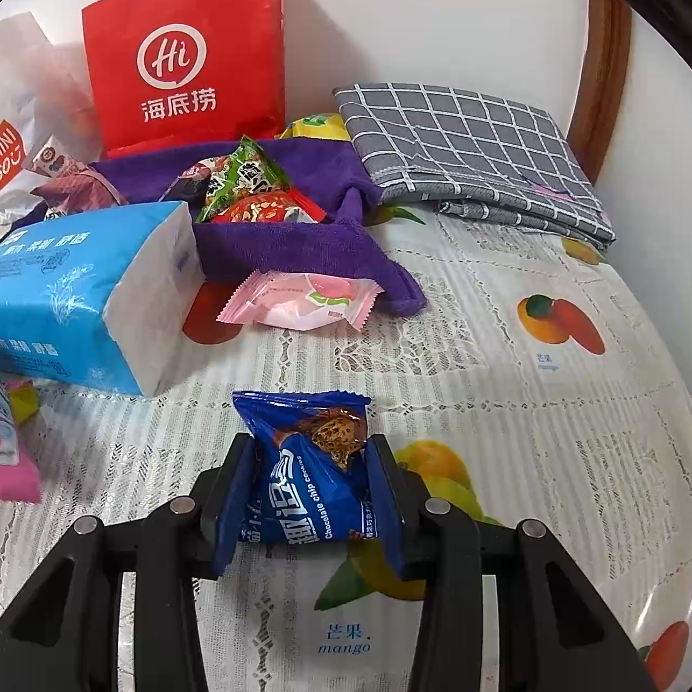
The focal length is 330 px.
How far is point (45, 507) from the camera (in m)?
0.101
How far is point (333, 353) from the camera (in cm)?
16.0
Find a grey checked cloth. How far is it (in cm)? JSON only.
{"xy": [493, 159], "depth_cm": 28.9}
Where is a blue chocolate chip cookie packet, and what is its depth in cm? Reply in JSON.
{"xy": [310, 486], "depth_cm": 9.9}
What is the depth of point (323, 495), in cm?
9.8
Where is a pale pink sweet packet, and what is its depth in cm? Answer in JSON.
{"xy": [298, 302], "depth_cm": 14.4}
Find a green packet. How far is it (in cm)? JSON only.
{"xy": [248, 173], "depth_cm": 21.9}
